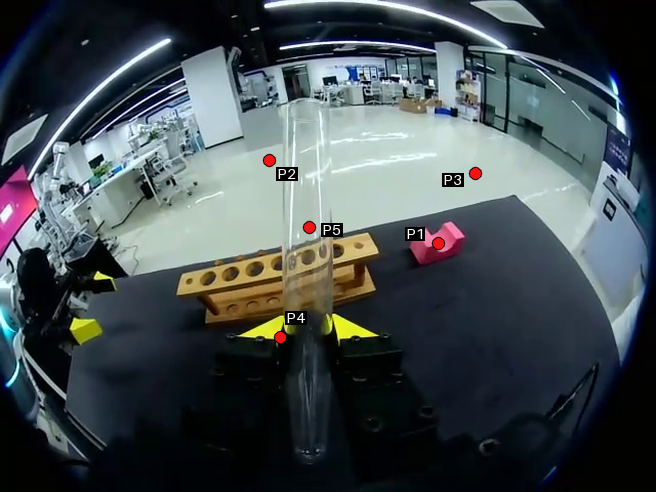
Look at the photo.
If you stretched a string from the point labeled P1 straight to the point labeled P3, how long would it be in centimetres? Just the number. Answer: 275.6
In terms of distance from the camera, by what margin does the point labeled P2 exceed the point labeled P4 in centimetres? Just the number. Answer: 290.2
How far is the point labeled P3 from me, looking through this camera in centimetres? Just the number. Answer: 214.0
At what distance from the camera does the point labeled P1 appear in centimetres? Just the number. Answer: 30.0
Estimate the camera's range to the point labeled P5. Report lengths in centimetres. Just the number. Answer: 9.7
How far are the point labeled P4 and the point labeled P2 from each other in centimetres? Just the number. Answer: 320.7
